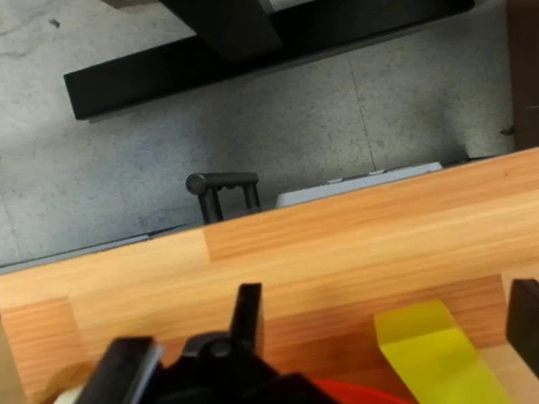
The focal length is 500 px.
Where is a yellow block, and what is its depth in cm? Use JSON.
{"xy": [428, 350], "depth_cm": 17.6}
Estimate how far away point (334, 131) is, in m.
0.796
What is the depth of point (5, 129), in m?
0.840
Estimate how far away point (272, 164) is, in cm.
80.9
